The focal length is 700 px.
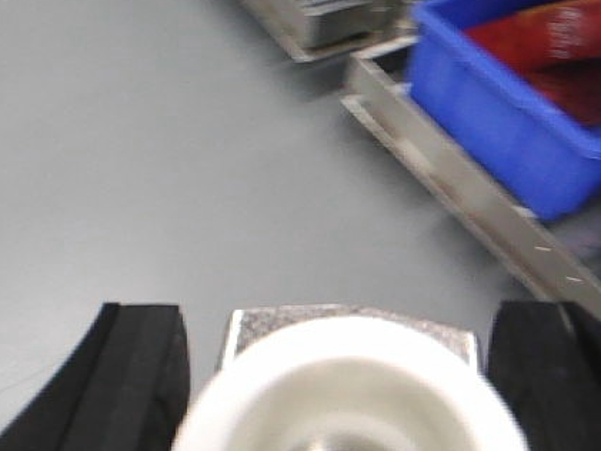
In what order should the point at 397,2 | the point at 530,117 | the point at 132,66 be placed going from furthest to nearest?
the point at 132,66, the point at 397,2, the point at 530,117

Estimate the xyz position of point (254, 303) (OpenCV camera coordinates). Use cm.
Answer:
(-7.9, 13.5, 126.0)

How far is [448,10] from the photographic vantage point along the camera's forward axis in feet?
3.59

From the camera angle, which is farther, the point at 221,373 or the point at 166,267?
the point at 166,267

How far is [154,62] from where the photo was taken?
1610 mm

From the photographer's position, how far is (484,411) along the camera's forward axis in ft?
0.33

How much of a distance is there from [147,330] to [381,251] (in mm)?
1236

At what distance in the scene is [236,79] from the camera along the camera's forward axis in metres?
1.60

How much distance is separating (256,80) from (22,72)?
1.666 ft

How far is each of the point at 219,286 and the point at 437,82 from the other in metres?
0.53

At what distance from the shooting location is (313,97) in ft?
5.17

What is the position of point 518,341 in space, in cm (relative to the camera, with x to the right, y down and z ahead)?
(3.4, 1.8, 11.1)

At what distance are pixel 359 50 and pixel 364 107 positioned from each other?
11.6 cm

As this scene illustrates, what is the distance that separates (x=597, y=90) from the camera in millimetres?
1234

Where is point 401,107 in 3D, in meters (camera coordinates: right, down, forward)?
(0.172, -0.200, 1.179)

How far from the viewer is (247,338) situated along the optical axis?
0.14 meters

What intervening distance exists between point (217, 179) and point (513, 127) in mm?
636

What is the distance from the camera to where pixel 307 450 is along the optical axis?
0.12 m

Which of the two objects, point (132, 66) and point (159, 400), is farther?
point (132, 66)

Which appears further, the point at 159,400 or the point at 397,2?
the point at 397,2

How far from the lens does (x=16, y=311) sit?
123.3cm

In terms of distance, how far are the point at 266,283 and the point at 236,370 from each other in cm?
118.1

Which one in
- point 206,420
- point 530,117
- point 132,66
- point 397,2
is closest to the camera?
point 206,420
